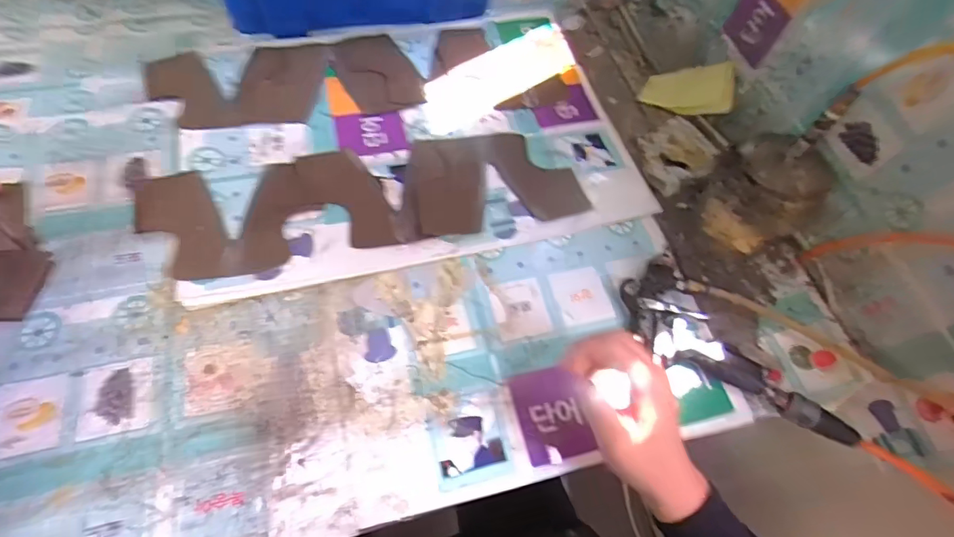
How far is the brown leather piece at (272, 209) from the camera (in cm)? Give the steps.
Endpoints: (135, 230), (384, 195)
Actual span ≈ 27.5 cm
Span in the image = √((384 − 135)² + (230 − 195)²) = 251 px
Focal length ≈ 490 px
Depth = focal length × actual span / span in the image = 490 × 27.5 / 251 = 53.7 cm
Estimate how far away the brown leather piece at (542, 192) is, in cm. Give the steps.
Endpoints: (402, 218), (590, 201)
Actual span ≈ 22.4 cm
Span in the image = √((590 − 402)² + (218 − 201)²) = 189 px
Depth = focal length × actual span / span in the image = 490 × 22.4 / 189 = 58.1 cm
